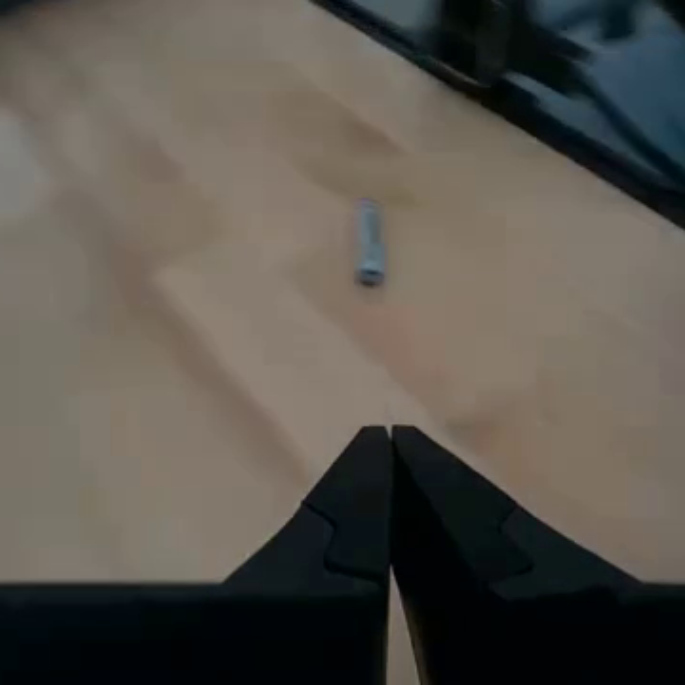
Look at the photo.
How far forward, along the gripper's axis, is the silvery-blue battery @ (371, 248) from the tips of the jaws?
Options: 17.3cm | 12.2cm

17.3cm

